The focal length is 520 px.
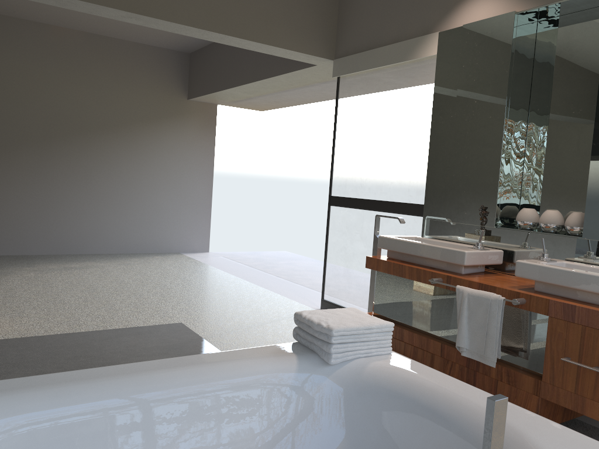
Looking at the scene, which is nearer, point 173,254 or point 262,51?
point 262,51

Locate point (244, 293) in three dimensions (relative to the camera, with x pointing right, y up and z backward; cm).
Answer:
(-57, -77, -540)

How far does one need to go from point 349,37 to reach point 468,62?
1.42 metres

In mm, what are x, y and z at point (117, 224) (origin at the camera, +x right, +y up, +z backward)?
(-2596, -78, -7389)

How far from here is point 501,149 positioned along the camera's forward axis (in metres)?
3.22

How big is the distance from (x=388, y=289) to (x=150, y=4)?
2668 millimetres

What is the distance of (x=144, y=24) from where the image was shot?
3.99 meters

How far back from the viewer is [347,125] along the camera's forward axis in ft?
24.6

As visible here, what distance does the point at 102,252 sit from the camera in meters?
7.32

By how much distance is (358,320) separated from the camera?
2.13 meters

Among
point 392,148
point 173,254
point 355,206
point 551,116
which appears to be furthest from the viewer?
point 173,254

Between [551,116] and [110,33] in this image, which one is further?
[110,33]

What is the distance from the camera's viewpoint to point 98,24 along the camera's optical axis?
6.53 meters

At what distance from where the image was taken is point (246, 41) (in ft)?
14.1

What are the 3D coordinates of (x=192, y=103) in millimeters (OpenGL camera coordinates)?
(-1619, 1744, -7826)

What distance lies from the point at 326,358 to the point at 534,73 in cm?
241

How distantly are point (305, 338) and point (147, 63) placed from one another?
6.32 m

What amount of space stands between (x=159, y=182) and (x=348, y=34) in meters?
4.13

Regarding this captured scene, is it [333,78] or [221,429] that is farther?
[333,78]

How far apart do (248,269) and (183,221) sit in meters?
1.67

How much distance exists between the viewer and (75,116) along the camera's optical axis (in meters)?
6.96

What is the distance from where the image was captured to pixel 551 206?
10.5 feet

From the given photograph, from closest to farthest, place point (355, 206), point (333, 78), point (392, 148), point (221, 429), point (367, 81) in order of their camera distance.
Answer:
point (221, 429) → point (355, 206) → point (333, 78) → point (392, 148) → point (367, 81)
